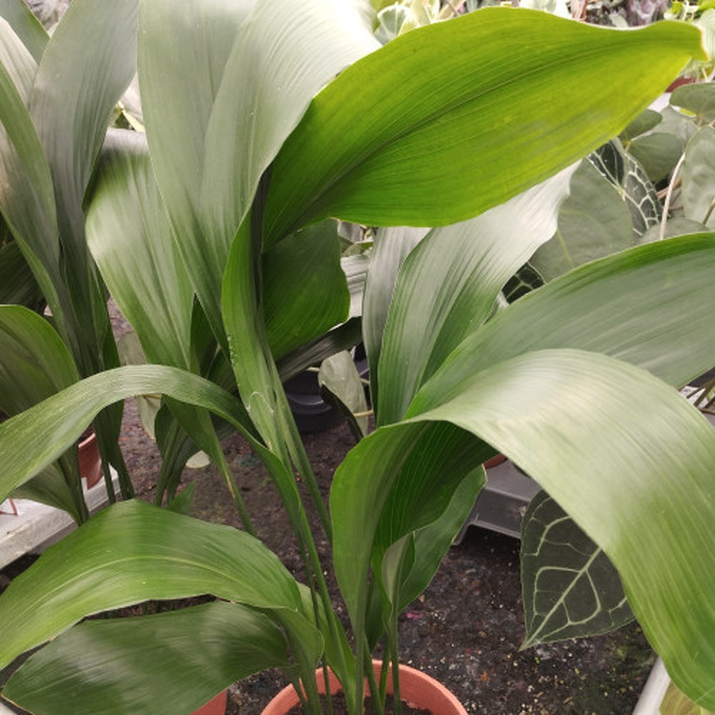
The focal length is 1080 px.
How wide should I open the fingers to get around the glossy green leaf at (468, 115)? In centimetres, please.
11.8 cm
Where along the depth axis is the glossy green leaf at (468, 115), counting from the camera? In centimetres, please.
67.7 cm
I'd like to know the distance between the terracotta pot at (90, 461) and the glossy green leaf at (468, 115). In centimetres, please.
82.4 cm
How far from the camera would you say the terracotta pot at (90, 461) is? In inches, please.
52.8 in
